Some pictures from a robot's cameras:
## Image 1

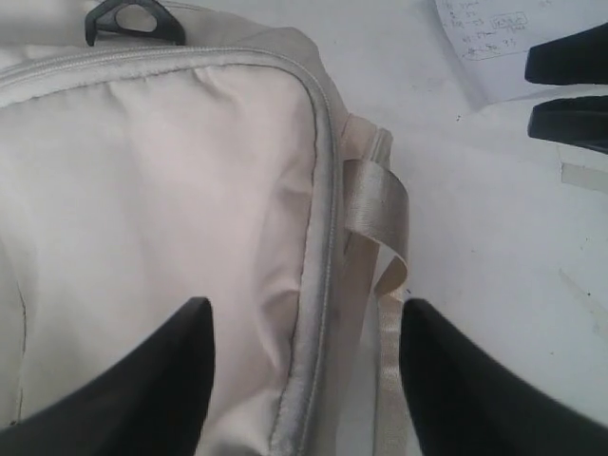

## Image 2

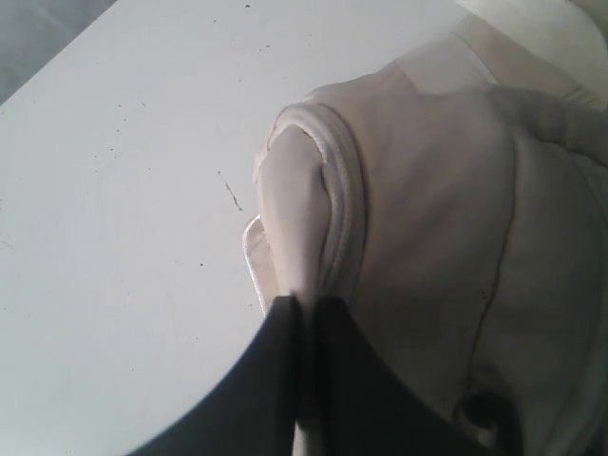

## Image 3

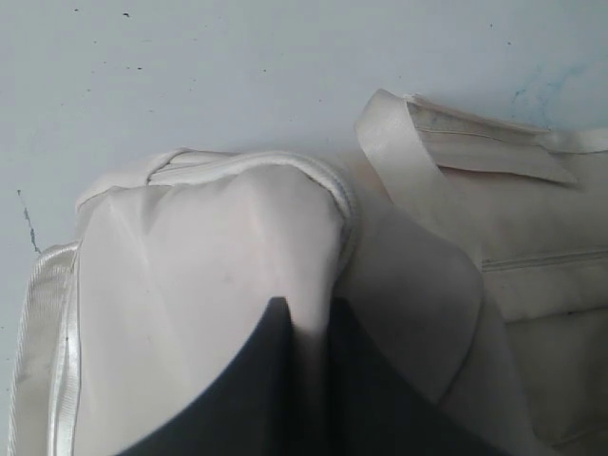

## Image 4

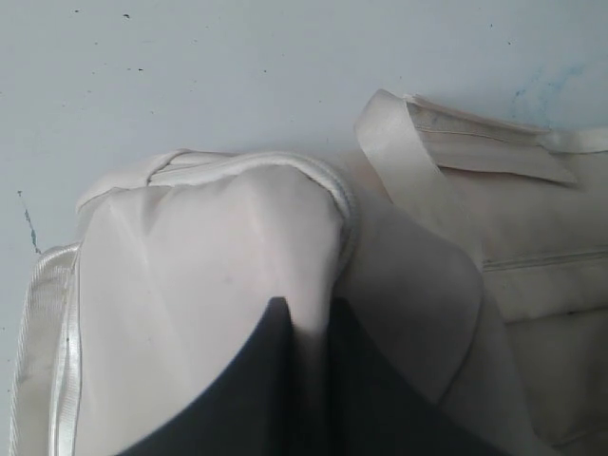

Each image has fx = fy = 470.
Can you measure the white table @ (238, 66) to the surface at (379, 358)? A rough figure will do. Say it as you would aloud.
Twelve inches
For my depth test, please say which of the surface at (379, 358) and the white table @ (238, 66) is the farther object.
The white table @ (238, 66)
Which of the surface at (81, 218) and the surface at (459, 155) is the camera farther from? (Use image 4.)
The surface at (459, 155)
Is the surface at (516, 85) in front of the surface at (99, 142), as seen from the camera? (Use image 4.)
No
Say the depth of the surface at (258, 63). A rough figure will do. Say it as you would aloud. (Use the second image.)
Fifteen inches
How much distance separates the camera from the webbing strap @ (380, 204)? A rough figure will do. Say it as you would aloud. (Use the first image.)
Eight inches
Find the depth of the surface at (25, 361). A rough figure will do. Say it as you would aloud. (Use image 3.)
Nine inches
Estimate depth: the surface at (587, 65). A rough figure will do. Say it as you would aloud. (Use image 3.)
Sixteen inches
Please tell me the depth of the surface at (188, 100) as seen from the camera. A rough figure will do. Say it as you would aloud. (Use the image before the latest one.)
Thirteen inches
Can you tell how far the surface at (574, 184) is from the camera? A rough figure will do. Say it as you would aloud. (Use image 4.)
Thirteen inches
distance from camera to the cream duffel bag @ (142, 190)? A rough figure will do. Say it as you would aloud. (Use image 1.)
Eight inches
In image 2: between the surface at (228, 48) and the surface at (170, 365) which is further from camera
The surface at (228, 48)
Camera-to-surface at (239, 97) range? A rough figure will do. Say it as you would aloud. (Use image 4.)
Thirteen inches
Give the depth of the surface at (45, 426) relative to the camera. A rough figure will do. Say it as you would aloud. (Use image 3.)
Nine inches
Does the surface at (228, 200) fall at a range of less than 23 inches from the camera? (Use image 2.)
Yes
